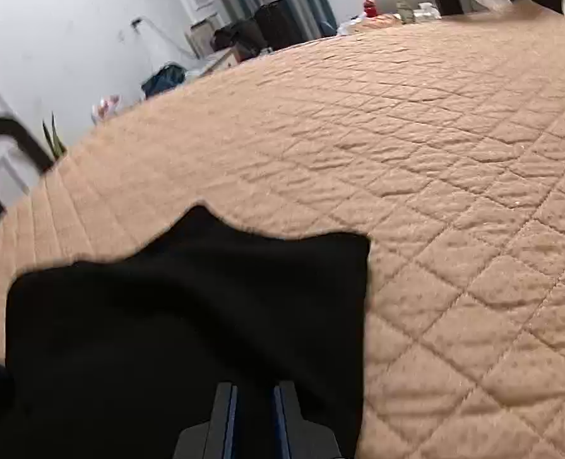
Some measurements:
Along the camera's viewing axis, point [203, 450] is 7.8 centimeters out.
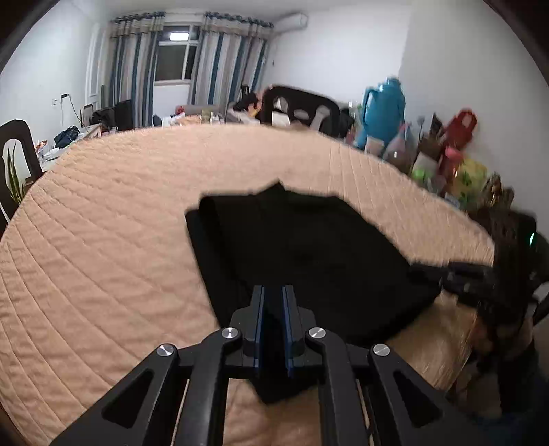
Along the camera's viewing axis, point [405, 147] is 61.7 centimeters out.
